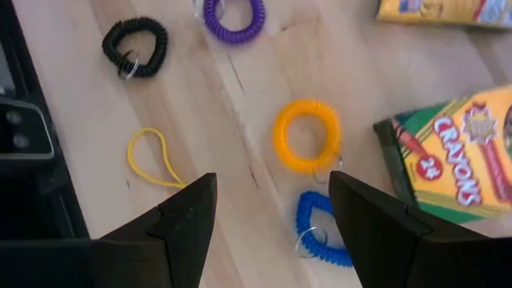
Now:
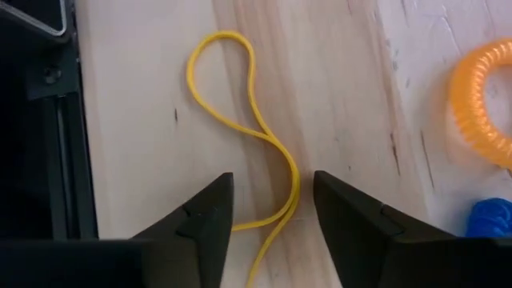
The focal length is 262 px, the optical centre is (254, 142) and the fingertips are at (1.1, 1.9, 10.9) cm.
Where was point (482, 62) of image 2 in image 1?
[285, 116]
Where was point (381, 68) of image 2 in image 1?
[236, 128]
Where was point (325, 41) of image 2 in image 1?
[202, 120]
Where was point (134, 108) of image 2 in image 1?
[102, 184]
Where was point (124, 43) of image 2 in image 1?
[89, 148]
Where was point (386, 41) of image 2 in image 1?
[236, 112]
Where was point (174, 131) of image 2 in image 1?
[128, 192]
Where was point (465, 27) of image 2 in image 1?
[278, 96]
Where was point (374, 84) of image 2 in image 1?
[234, 138]
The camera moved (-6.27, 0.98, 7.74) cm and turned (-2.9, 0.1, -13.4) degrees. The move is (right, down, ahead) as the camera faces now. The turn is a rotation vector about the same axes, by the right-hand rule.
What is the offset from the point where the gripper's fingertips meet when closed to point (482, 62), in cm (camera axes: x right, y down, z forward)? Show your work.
In image 1: (285, 116)
Lens distortion: small
With the camera's turn undone = (285, 116) rotated by (2.9, -0.1, 13.4) degrees = (291, 111)
Parallax in x = 291 − 482 = -191 px
Pixels from centre = 291 − 254 = 37 px
Depth = (focal length × move right − pixels from centre × move ahead) / parallax = (262 × (-6.27) − 37 × 7.74) / (-191) = (-1642.74 − 286.38) / (-191) = -1929.12 / (-191) = 10.1 cm
Right of the camera = (x − centre x) × depth / focal length = (482 − 254) × 10.1 / 262 = 8.8 cm
Down from the camera = (y − centre y) × depth / focal length = (62 − 142) × 10.1 / 262 = -3.1 cm
From the fingertips = (right, down, depth) − fingertips = (8.8, -3.1, 10.1) − (1.1, 1.9, 10.9) = (7.7, -5.0, -0.8) cm
Between the fingers? no
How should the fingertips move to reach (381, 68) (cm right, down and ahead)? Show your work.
In image 1: (236, 128)
Lens distortion: small
With the camera's turn undone = (236, 128) rotated by (2.9, -0.1, 13.4) degrees = (241, 111)
Parallax in x = 241 − 381 = -140 px
Pixels from centre = 241 − 254 = -13 px
Depth = (focal length × move right − pixels from centre × move ahead) / parallax = (262 × (-6.27) − (-13) × 7.74) / (-140) = (-1642.74 − (-100.62)) / (-140) = -1542.12 / (-140) = 11.0 cm
Right of the camera = (x − centre x) × depth / focal length = (381 − 254) × 11.0 / 262 = 5.3 cm
Down from the camera = (y − centre y) × depth / focal length = (68 − 142) × 11.0 / 262 = -3.1 cm
From the fingertips = (right, down, depth) − fingertips = (5.3, -3.1, 11.0) − (1.1, 1.9, 10.9) = (4.2, -5.0, 0.1) cm
Between the fingers? no
